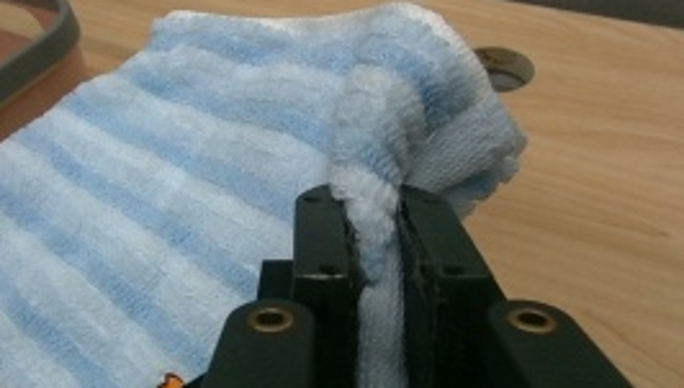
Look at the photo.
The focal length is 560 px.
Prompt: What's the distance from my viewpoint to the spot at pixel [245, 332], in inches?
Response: 2.6 in

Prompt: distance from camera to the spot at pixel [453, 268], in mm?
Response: 78 mm

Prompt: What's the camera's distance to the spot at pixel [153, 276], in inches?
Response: 4.7 in

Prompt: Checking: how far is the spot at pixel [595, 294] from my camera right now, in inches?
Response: 9.6 in

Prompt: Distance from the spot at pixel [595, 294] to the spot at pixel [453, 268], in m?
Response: 0.194 m

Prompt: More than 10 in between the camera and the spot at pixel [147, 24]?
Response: Yes

